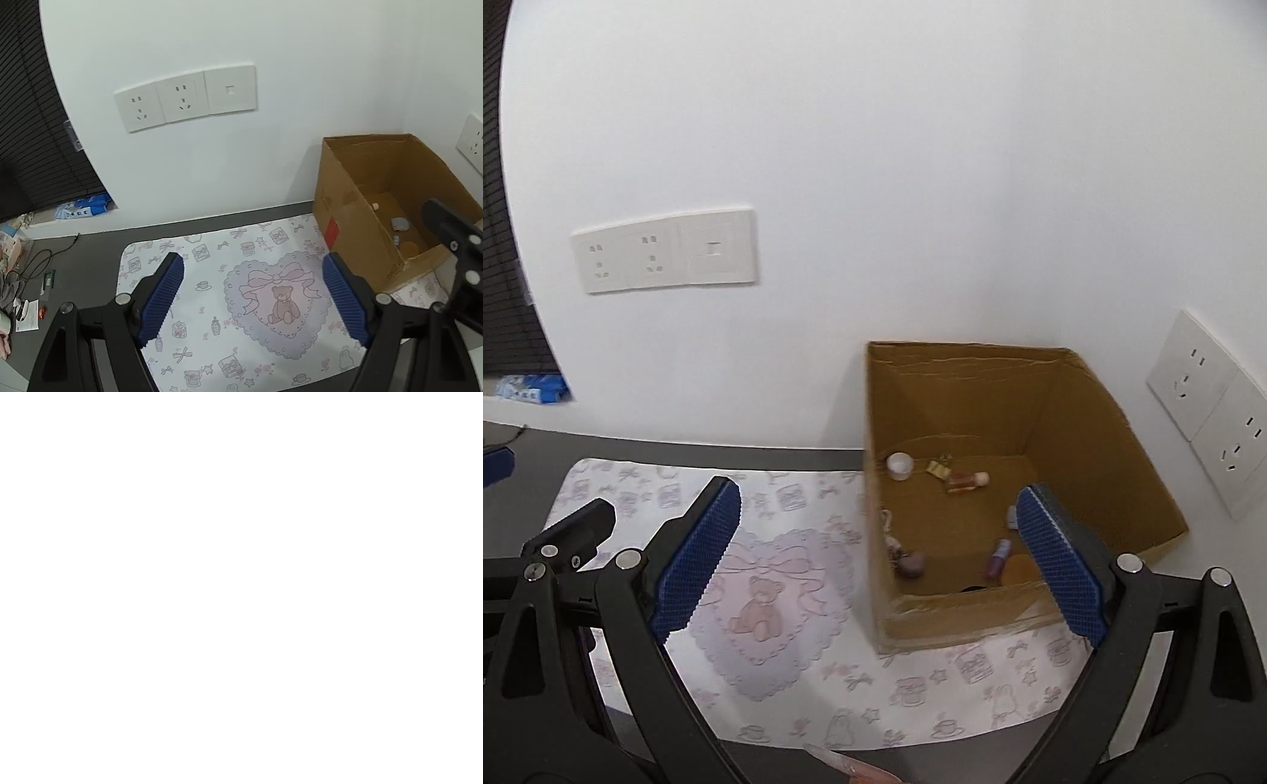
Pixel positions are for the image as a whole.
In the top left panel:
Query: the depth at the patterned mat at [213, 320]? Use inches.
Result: around 15.3 inches
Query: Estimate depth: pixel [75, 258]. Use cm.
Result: around 51.6 centimetres
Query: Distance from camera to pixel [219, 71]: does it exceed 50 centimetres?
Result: no
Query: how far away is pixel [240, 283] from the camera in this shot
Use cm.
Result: around 44.2 centimetres
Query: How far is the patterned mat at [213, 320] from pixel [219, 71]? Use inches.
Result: around 18.4 inches
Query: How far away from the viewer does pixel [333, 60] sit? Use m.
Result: around 0.316 metres
